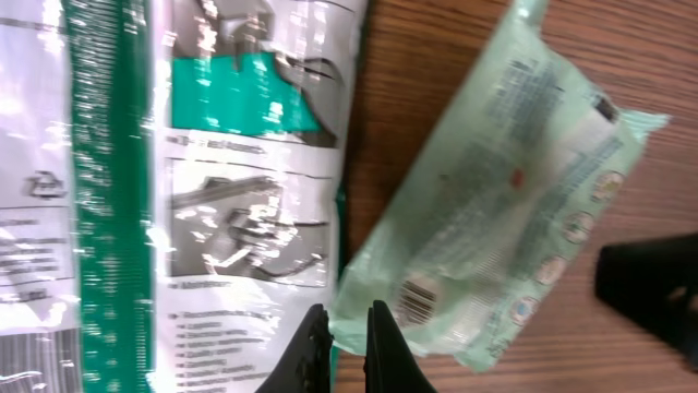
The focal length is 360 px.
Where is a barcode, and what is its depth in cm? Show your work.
Location: (418, 299)
Opposite edges: (414, 323), (419, 286)
Span in the image = sqrt((419 - 414)^2 + (323 - 286)^2) = 37 px
Actual span ≈ 1.3 cm
Distance = focal length * actual span / span in the image = 360 * 1.3 / 37 = 12.6 cm
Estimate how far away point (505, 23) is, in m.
0.123
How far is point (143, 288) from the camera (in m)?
0.109
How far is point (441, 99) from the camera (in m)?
0.128
